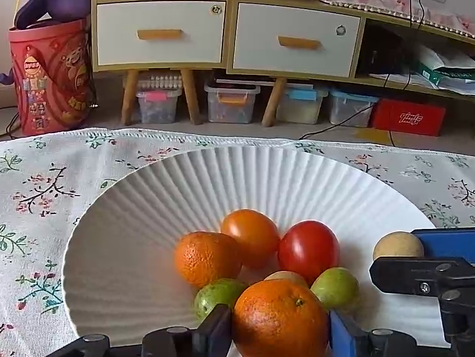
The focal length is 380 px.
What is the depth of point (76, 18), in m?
0.857
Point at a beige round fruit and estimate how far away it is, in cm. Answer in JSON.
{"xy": [397, 245], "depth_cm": 18.7}
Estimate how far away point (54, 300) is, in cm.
18.6
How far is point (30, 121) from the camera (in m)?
0.955
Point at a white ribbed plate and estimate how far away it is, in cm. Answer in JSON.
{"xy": [125, 289], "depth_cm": 17.8}
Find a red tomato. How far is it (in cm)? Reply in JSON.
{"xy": [309, 247], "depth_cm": 20.4}
